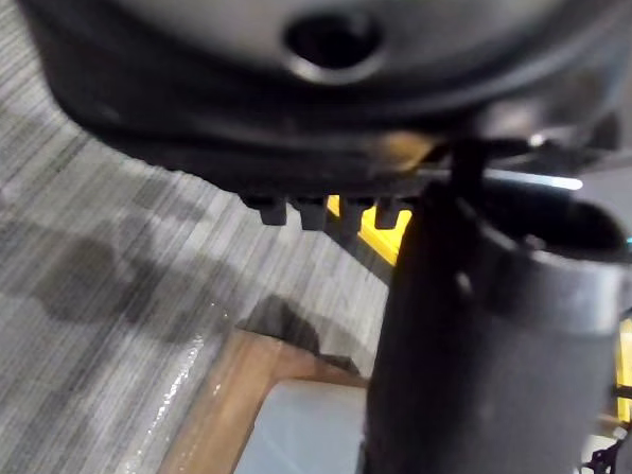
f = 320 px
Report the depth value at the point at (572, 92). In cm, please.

4.5 centimeters

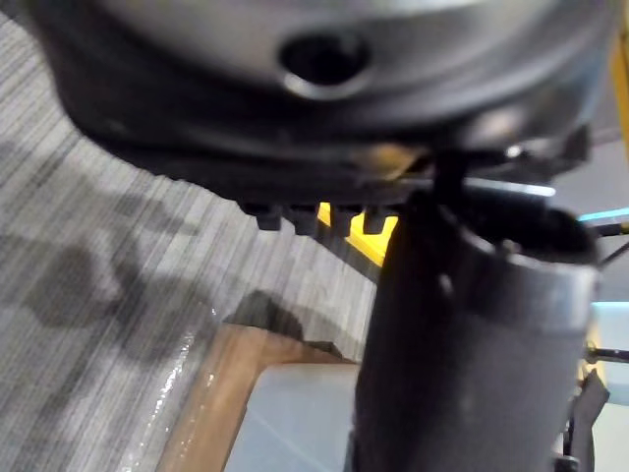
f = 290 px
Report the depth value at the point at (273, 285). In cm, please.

80.0 centimeters

